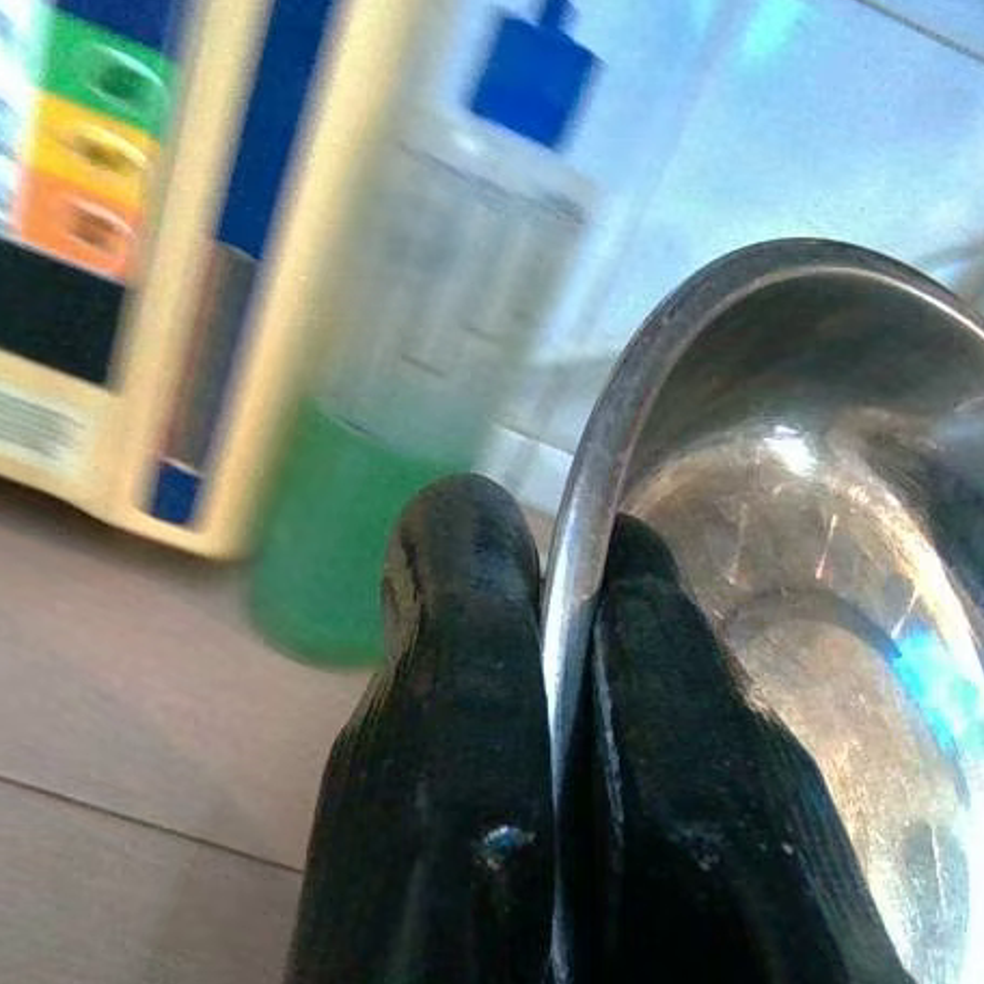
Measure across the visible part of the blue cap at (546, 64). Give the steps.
True size ~ 2.7 cm
Edges: (495, 42), (588, 82)
Apparent size = sqrt((588 - 495)**2 + (82 - 42)**2) = 101 px
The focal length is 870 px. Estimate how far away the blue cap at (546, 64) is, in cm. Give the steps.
Depth = focal length * true size / apparent size = 870 * 2.7 / 101 = 23.3 cm
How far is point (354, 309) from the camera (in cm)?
23.7
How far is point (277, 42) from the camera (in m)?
0.21
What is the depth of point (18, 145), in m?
0.22
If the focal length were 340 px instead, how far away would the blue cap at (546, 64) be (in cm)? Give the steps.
Depth = focal length * true size / apparent size = 340 * 2.7 / 101 = 9.1 cm
